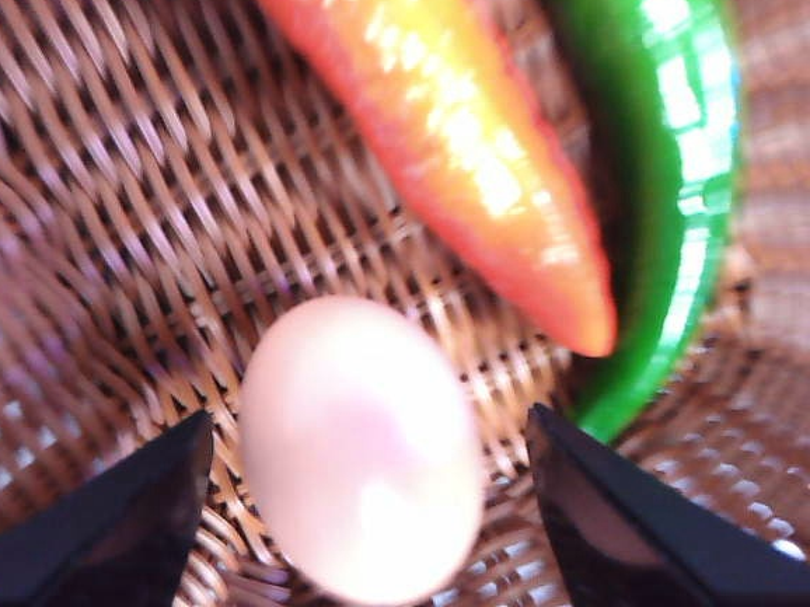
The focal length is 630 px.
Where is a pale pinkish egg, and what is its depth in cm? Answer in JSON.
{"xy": [362, 447], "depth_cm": 11.2}
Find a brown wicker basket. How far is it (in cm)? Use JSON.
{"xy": [80, 216], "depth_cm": 13.2}
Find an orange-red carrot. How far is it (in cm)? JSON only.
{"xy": [432, 131], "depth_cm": 11.2}
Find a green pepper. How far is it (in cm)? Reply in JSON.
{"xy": [656, 146], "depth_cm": 12.0}
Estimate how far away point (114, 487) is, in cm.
9.2
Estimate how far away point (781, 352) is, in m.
0.159
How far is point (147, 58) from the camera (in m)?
0.127
